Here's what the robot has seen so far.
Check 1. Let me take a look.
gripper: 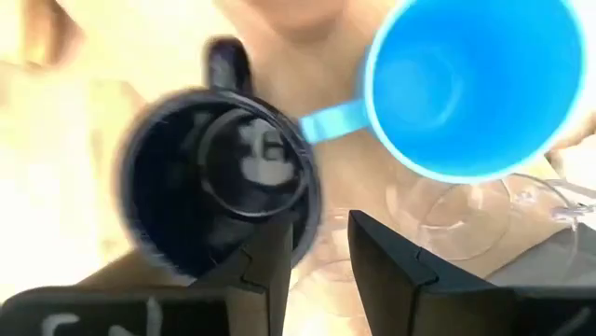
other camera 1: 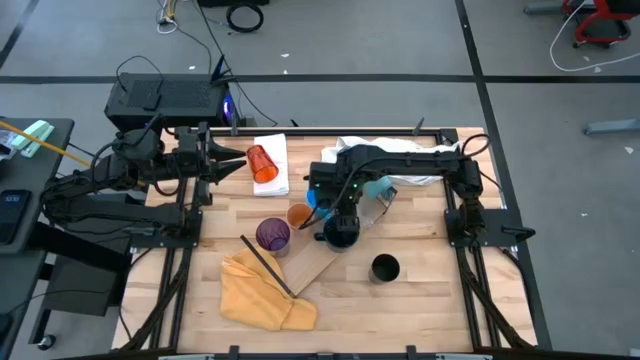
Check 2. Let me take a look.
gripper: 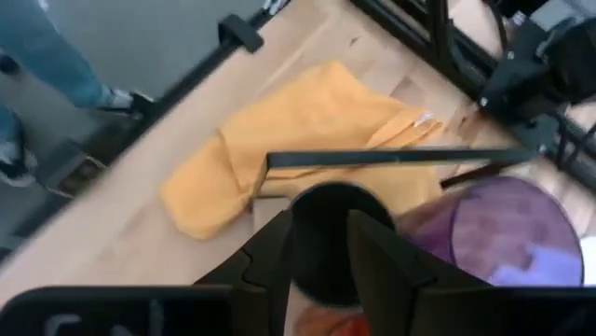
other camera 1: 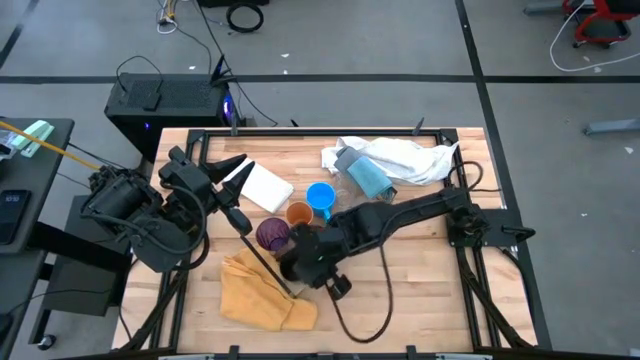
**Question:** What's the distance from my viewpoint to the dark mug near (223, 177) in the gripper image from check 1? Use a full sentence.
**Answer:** The estimated depth of the dark mug near (223, 177) in the gripper image from check 1 from the camera is 23.2 cm.

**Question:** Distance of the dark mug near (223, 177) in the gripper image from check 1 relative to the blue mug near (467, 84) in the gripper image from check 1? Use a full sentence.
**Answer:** The vector from the blue mug near (467, 84) in the gripper image from check 1 to the dark mug near (223, 177) in the gripper image from check 1 has a length of 17.8 cm.

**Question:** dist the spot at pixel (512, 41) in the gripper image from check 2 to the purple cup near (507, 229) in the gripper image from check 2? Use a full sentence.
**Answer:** The segment joining the spot at pixel (512, 41) in the gripper image from check 2 and the purple cup near (507, 229) in the gripper image from check 2 has a length of 43.4 cm.

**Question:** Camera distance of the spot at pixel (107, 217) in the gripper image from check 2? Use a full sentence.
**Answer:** The spot at pixel (107, 217) in the gripper image from check 2 lies at roughly 31.9 cm from the camera.

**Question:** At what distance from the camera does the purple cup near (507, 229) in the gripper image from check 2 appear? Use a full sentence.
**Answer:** The camera is separated from the purple cup near (507, 229) in the gripper image from check 2 by 17.9 cm.

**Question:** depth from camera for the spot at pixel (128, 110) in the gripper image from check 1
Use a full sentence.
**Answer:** The spot at pixel (128, 110) in the gripper image from check 1 lies at roughly 27.6 cm from the camera.

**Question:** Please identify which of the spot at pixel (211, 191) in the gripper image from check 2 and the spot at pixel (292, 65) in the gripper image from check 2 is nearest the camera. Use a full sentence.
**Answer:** Measured from the camera, the closer of the spot at pixel (211, 191) in the gripper image from check 2 and the spot at pixel (292, 65) in the gripper image from check 2 is the spot at pixel (211, 191) in the gripper image from check 2.

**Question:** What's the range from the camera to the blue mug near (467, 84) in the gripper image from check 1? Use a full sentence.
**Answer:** The distance from the camera to the blue mug near (467, 84) in the gripper image from check 1 is 18.9 cm.

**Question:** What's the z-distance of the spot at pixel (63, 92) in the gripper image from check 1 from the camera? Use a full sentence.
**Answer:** The distance between the lens and the spot at pixel (63, 92) in the gripper image from check 1 is 27.7 cm.

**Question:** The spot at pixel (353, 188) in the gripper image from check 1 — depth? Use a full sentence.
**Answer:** The spot at pixel (353, 188) in the gripper image from check 1 appears at a camera distance of 23.2 cm.

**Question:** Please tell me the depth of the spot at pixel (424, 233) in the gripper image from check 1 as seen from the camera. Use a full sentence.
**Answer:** Judging by eye, the spot at pixel (424, 233) in the gripper image from check 1 is 23.6 cm from the camera.

